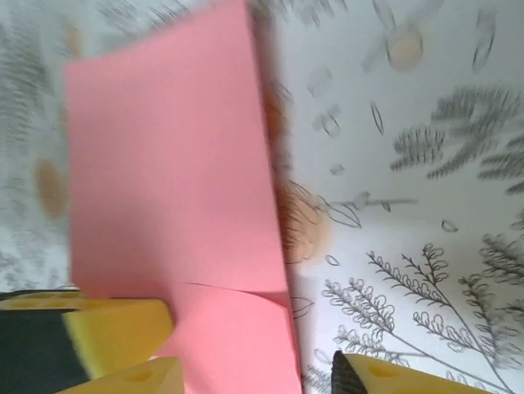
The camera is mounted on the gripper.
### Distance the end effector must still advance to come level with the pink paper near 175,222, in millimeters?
approximately 69 mm

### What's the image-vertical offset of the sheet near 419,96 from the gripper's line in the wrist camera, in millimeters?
62 mm up

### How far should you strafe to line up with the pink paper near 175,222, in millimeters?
33 mm to the left

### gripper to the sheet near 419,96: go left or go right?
right

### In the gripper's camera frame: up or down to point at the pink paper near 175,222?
up

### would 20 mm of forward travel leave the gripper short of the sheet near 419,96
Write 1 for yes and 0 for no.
1

